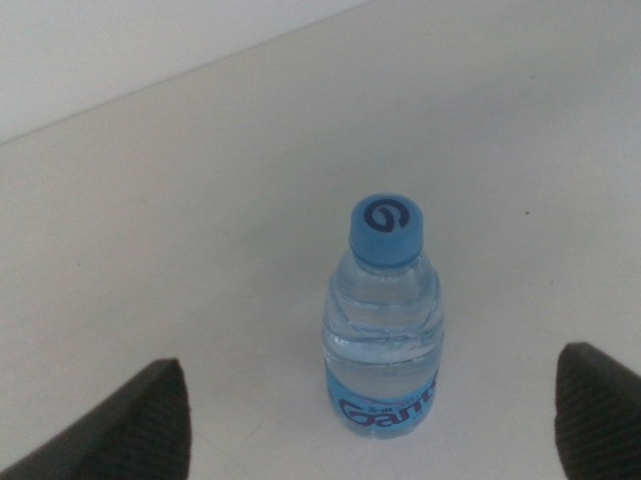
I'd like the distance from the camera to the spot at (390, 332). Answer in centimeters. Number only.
29.1
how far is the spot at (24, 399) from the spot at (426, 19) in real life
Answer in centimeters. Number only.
54.5
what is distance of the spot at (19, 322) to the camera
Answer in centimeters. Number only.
44.0
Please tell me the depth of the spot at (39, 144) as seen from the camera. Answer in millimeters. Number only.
580
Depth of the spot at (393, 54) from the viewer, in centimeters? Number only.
63.8
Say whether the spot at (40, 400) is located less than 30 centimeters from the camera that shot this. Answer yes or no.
no
